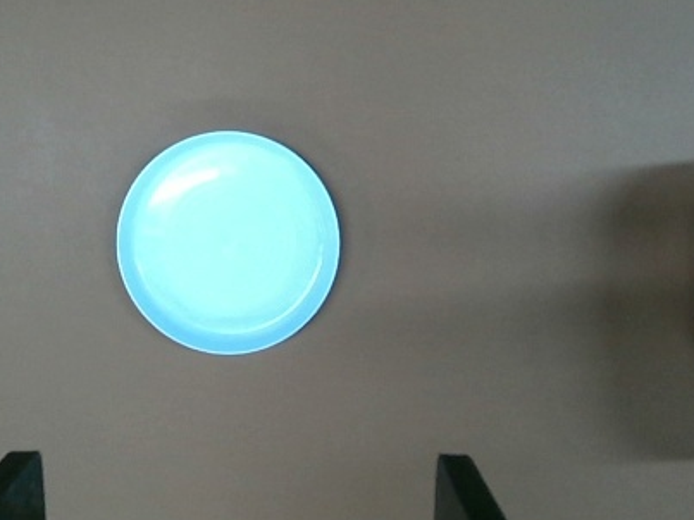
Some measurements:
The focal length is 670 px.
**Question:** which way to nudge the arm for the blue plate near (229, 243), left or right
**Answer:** Left

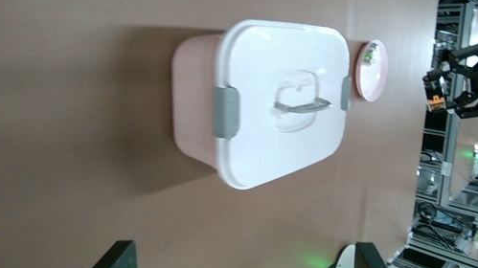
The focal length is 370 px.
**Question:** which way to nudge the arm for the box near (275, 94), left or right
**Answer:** Right

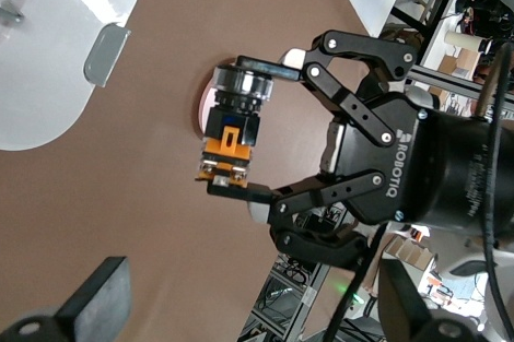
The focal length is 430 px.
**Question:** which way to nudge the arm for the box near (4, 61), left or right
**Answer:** Left

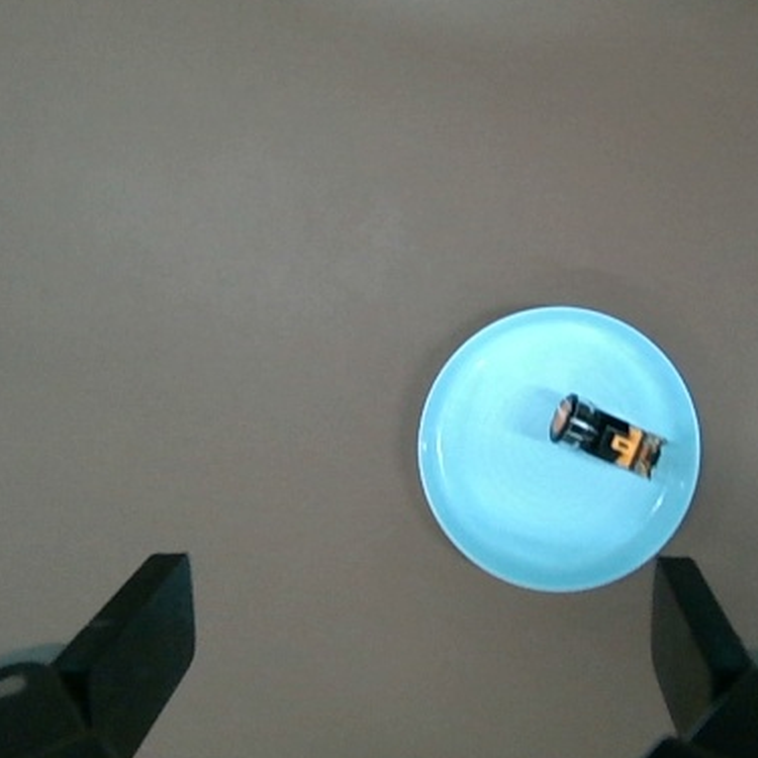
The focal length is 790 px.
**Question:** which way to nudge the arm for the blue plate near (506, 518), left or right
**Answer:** Right

